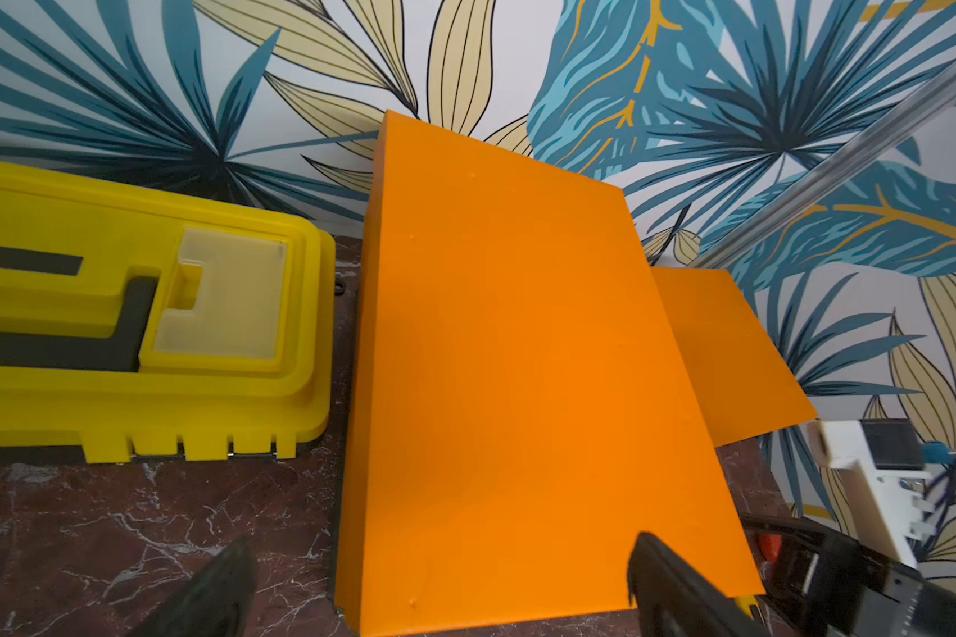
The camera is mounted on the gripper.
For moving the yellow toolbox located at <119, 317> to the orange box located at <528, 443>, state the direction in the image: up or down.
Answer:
Down
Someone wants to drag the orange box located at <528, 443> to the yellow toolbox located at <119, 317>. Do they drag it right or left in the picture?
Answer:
Left
